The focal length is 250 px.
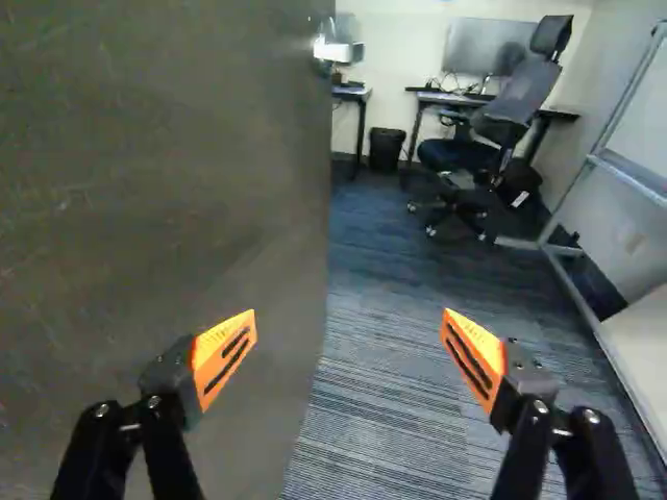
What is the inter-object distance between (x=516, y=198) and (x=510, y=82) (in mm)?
966

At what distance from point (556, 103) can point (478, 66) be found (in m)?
0.785

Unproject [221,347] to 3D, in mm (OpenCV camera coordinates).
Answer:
(-70, 51, 143)

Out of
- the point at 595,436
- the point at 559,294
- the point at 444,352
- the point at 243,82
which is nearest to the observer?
the point at 595,436

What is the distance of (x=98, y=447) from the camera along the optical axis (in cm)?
8.6

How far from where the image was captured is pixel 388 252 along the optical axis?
1.643 metres

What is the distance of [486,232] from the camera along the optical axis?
1.830 m

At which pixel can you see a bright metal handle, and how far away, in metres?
[339, 49], 0.372 metres

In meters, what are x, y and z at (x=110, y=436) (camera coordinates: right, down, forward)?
(-0.090, 0.070, 0.094)

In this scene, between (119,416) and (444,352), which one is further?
(444,352)

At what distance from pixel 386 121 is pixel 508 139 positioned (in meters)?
1.481

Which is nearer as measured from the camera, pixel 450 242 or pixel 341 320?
pixel 341 320

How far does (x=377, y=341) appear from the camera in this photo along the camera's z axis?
1.127 metres

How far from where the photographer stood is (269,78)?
10.92 inches

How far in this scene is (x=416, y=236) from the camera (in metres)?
1.806

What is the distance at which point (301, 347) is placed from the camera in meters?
0.661

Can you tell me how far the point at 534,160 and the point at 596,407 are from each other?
2287 mm

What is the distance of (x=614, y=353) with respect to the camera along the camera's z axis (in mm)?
1037

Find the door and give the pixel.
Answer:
[156, 189]
